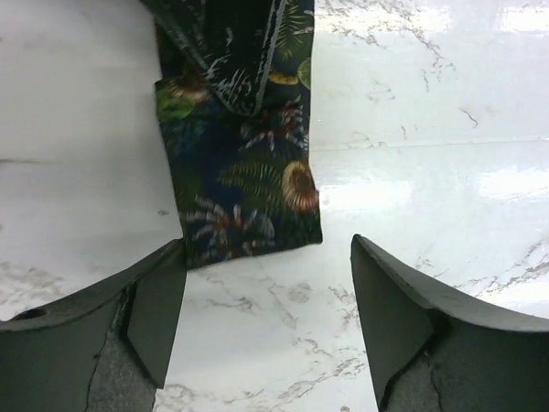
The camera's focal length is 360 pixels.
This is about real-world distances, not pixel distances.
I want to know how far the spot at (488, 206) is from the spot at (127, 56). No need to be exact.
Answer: About 0.20 m.
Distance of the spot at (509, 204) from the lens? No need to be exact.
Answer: About 0.20 m.
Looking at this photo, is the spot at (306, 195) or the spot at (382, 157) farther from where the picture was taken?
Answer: The spot at (382, 157).
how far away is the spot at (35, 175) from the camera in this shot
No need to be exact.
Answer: About 0.16 m.
